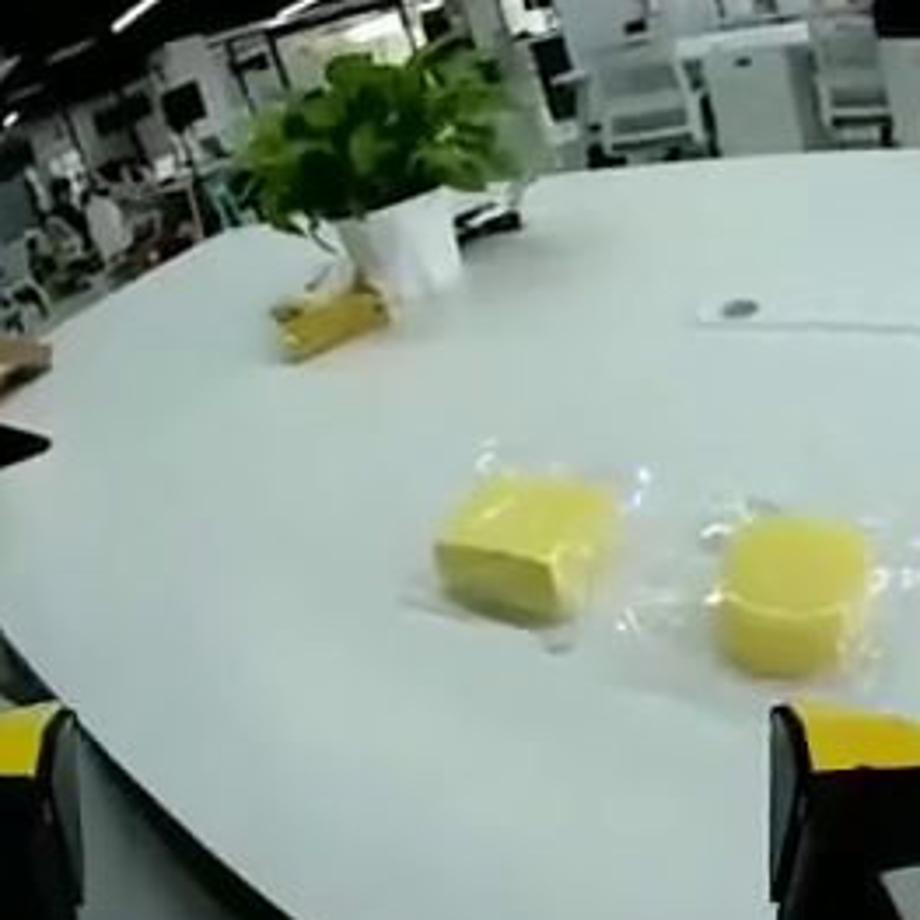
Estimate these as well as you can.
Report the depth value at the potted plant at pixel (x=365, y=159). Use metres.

0.767 metres

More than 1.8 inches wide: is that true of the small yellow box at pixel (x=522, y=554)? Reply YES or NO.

YES

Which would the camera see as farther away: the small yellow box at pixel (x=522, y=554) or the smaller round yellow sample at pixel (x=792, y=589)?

the small yellow box

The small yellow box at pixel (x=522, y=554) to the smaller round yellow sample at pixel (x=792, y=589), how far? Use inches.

5.7 inches

